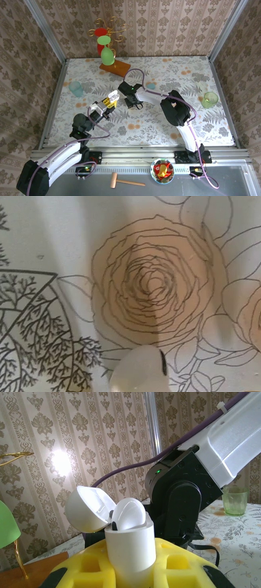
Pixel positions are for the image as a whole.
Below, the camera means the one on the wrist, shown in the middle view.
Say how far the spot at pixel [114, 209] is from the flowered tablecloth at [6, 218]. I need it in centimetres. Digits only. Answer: 3.0
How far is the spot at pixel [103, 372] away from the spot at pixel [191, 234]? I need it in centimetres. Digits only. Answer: 4.9
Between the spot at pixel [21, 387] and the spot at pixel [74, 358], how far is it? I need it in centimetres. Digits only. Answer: 1.8
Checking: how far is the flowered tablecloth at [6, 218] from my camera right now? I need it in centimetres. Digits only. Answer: 9.0
